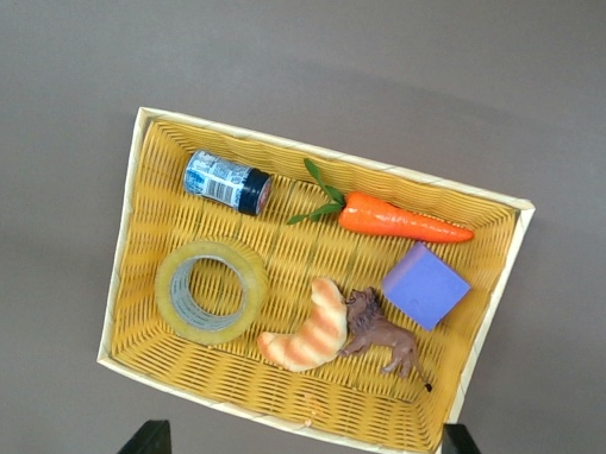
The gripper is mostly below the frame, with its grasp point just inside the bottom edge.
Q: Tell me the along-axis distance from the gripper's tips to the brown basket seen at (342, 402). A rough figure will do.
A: 34 centimetres.
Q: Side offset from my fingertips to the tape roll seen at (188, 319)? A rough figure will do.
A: Left: 15 centimetres.
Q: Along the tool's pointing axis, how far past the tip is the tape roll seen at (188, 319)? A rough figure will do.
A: 33 centimetres.
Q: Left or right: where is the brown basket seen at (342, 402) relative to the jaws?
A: Right.
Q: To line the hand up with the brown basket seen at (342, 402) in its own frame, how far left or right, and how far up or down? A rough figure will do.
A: Right: 2 centimetres, down: 13 centimetres.
